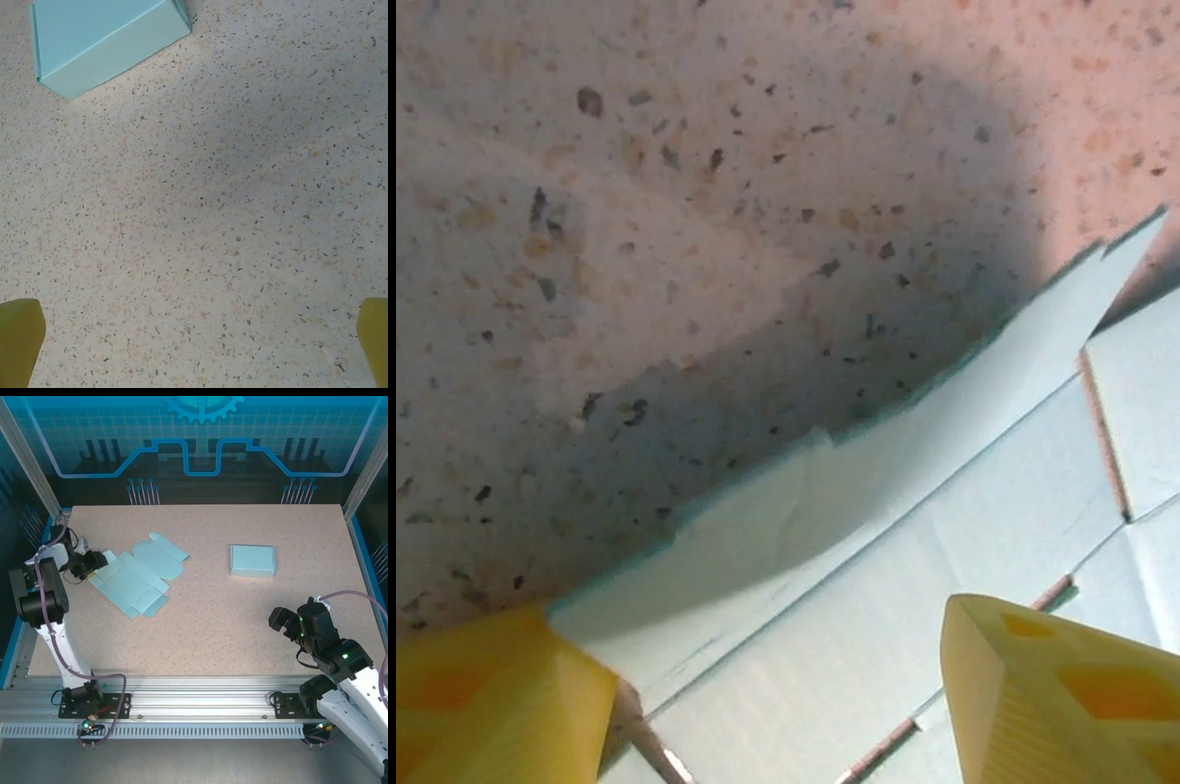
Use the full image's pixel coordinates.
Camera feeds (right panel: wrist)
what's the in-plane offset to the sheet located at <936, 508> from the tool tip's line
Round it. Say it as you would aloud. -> Right three centimetres, up zero centimetres.
